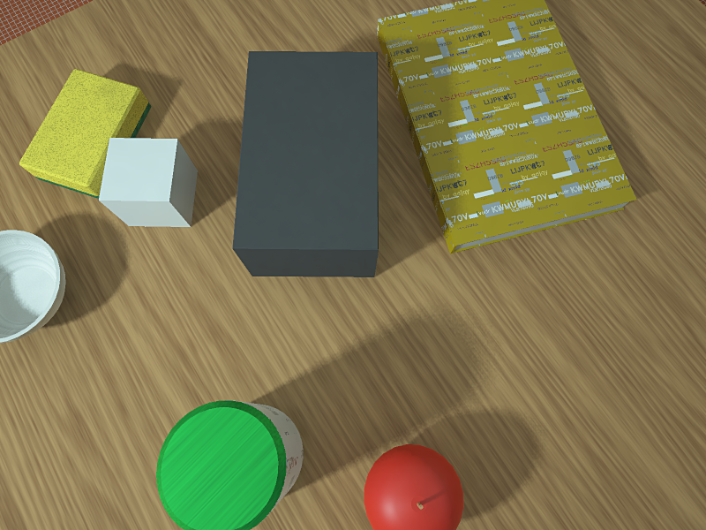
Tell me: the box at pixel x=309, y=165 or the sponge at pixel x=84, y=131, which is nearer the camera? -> The box.
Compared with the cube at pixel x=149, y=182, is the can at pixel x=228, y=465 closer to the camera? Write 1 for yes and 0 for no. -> 1
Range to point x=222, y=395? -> 0.401 m.
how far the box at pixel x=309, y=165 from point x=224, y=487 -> 0.224 m.
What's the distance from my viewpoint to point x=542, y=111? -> 0.451 m.
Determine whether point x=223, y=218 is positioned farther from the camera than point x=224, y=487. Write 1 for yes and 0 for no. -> 1
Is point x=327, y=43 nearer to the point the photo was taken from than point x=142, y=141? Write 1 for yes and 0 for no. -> 0
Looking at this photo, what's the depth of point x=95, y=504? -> 0.378 m.
